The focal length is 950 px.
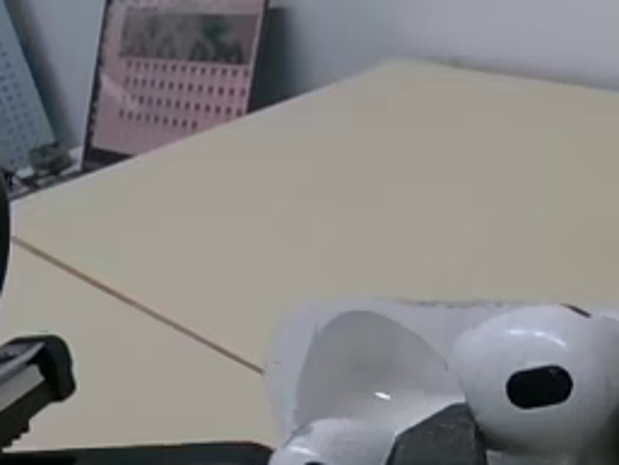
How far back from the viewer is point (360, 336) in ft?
0.368

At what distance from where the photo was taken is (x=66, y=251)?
632mm

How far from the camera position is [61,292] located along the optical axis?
0.569m

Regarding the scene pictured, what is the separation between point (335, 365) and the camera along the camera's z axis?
0.113 meters

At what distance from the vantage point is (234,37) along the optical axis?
1080 mm

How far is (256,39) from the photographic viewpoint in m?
1.053

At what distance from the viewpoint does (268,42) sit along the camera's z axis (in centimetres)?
106.4
